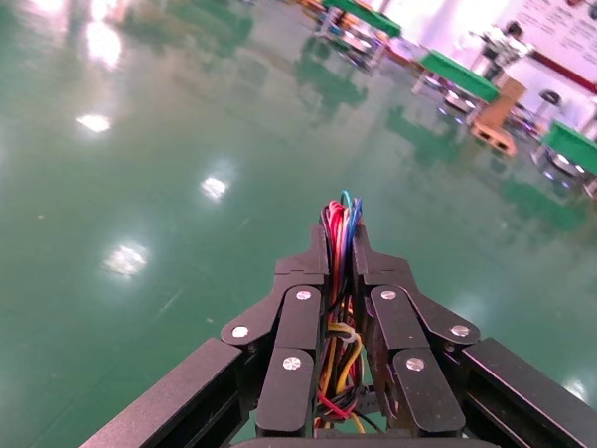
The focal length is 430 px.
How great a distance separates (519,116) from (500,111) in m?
1.885

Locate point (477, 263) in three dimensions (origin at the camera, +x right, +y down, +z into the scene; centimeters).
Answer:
(115.6, 25.8, 276.4)

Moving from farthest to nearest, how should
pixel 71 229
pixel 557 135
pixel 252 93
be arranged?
pixel 557 135, pixel 252 93, pixel 71 229

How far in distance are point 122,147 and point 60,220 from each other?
1.940ft

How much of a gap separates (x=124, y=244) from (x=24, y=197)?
396mm

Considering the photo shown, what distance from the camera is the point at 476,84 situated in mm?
5459

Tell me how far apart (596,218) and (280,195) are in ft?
14.641

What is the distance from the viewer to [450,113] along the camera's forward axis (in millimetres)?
5739

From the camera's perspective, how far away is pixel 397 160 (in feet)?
11.578

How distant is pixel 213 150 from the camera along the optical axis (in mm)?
2360

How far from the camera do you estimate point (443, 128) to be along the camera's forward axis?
5021 millimetres

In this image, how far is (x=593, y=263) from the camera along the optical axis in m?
3.647

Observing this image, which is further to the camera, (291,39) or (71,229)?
(291,39)

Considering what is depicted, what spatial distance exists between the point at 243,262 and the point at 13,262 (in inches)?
31.08

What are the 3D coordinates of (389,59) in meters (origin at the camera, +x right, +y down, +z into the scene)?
(1.424, -2.564, 6.750)

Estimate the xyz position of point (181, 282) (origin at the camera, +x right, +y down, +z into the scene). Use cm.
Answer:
(-42.4, 21.3, 157.7)

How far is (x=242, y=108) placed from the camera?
9.709 ft

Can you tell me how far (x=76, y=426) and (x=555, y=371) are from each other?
2237mm

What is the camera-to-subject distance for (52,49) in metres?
2.476

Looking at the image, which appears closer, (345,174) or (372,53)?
(345,174)

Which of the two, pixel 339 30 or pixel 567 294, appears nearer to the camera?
pixel 567 294

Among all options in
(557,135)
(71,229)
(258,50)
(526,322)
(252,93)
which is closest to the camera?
(71,229)

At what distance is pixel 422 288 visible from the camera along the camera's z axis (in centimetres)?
228.7
